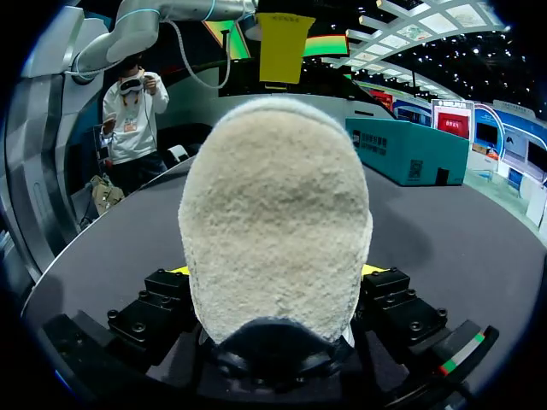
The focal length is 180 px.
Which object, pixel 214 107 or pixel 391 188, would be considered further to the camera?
pixel 214 107

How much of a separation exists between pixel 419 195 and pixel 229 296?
38.1 centimetres

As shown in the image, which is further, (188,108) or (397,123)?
(188,108)

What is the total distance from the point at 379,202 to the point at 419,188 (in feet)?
0.53

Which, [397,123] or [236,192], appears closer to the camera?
[236,192]

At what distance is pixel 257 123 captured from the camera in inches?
1.72

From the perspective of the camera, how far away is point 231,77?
2.12 m

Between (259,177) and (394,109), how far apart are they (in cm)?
567.8

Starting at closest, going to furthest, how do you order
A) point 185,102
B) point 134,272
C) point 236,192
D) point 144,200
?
point 236,192, point 134,272, point 144,200, point 185,102

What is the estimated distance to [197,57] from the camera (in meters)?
2.44

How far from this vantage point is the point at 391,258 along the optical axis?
14.7 cm

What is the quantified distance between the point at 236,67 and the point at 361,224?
110.93 inches

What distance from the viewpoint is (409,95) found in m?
3.77

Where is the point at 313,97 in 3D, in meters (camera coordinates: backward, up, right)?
(-2.235, 1.381, 0.500)

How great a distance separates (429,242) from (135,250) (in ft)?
1.16

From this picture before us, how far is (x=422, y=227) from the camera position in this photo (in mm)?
185

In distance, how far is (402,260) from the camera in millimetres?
140

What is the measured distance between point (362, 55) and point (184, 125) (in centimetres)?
514.5

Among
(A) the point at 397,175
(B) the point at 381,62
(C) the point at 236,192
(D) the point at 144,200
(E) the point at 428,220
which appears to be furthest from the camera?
(B) the point at 381,62

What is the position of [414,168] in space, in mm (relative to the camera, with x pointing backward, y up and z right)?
(-307, 60, 295)

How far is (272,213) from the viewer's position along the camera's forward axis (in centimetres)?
4.6

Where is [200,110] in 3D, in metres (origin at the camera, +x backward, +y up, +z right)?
(-2.222, 1.231, -1.101)

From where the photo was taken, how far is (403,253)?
5.89 inches
